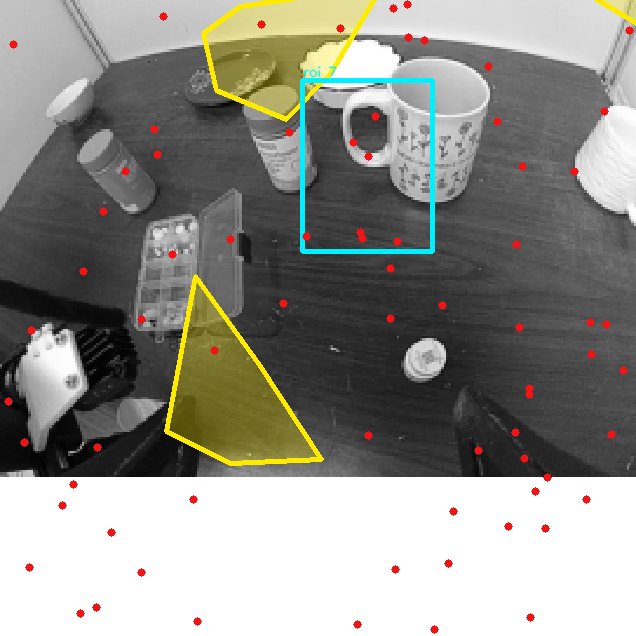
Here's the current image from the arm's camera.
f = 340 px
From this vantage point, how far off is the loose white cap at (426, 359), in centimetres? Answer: roughly 21.3 cm
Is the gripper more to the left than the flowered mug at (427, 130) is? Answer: yes
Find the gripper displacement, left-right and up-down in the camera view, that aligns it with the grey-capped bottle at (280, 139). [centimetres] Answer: left 4.0 cm, up 4.9 cm
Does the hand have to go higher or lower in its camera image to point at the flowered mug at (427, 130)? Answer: up
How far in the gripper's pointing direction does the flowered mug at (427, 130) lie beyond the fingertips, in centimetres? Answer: roughly 19.4 cm
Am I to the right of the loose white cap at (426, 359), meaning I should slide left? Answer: no
